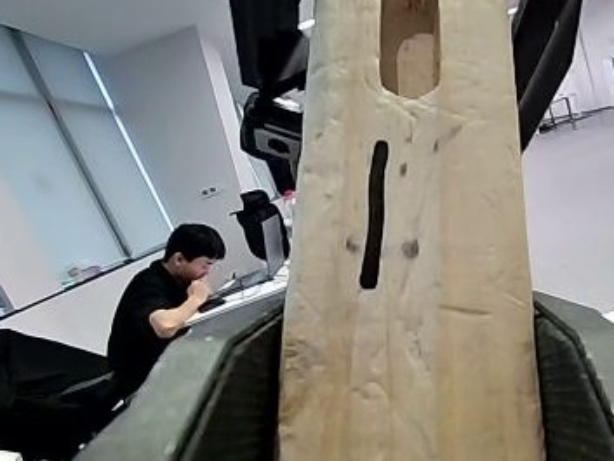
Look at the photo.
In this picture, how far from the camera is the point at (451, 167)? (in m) 0.084 m from the camera.
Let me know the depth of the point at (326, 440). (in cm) About 7.3 cm.
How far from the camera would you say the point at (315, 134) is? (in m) Depth: 0.089 m.
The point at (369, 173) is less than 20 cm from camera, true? yes
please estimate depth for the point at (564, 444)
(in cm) Maybe 6.4 cm.
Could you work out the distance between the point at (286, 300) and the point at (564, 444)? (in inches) About 1.7 in apart.
